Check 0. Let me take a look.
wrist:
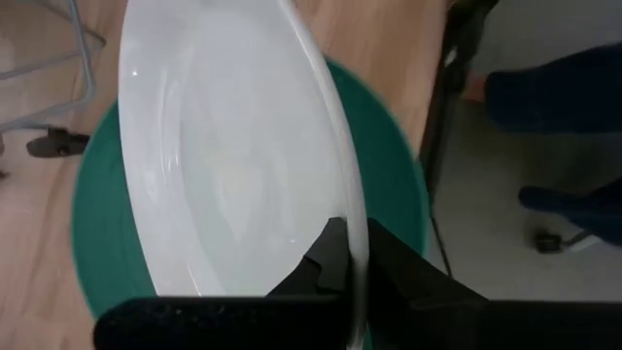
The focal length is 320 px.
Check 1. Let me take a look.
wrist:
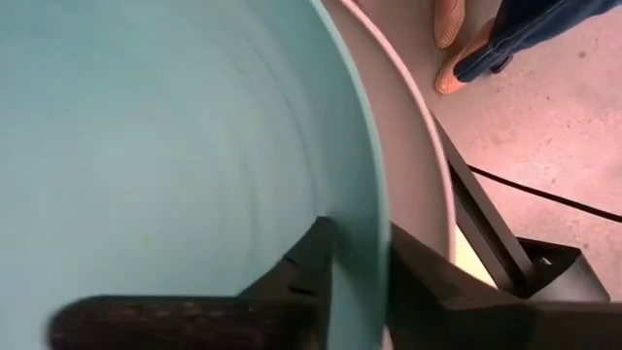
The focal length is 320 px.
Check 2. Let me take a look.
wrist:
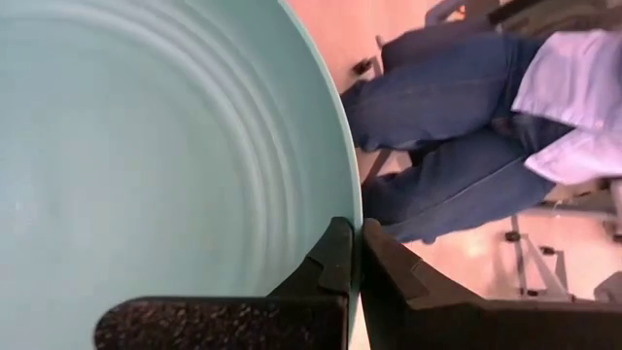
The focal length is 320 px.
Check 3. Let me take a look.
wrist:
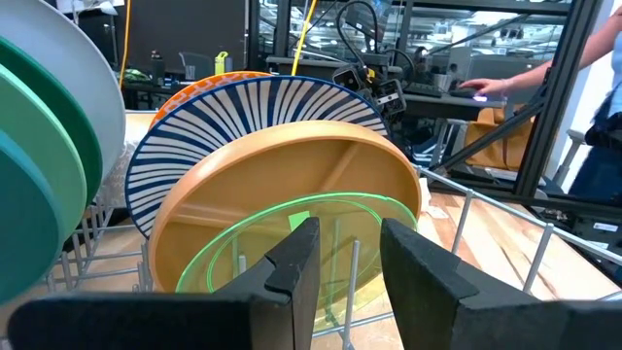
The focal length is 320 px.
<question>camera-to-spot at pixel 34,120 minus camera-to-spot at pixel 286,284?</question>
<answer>113 millimetres.</answer>
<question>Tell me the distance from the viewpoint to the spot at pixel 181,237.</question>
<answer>179 millimetres.</answer>
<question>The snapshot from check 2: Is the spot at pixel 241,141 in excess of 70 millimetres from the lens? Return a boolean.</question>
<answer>True</answer>
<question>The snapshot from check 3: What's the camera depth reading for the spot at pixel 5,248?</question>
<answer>174 millimetres.</answer>
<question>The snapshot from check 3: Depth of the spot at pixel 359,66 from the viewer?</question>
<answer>568 millimetres.</answer>
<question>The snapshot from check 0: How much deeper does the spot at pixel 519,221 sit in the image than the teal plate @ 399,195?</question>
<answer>695 millimetres.</answer>
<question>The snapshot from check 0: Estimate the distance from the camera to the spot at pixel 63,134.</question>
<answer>261 millimetres.</answer>
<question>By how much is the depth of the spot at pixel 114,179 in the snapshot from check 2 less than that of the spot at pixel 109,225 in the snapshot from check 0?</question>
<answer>83 millimetres.</answer>
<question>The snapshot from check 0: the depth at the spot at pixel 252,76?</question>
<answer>134 millimetres.</answer>
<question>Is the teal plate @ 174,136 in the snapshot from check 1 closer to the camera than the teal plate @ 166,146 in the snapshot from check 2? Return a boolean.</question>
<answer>True</answer>
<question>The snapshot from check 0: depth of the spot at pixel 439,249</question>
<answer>923 millimetres.</answer>
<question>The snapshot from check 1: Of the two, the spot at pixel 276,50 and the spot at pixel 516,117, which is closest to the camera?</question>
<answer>The spot at pixel 276,50.</answer>
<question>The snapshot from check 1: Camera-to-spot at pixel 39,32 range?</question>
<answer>120 millimetres.</answer>
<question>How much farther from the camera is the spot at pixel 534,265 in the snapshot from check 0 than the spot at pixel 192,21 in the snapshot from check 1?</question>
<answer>795 millimetres.</answer>
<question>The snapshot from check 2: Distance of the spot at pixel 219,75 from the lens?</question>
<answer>131 millimetres.</answer>
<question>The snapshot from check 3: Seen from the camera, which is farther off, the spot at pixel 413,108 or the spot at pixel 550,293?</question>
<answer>The spot at pixel 413,108.</answer>
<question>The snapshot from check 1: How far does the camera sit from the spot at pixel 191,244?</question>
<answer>126 millimetres.</answer>
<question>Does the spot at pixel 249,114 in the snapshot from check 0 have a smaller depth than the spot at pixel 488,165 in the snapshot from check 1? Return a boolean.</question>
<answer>True</answer>
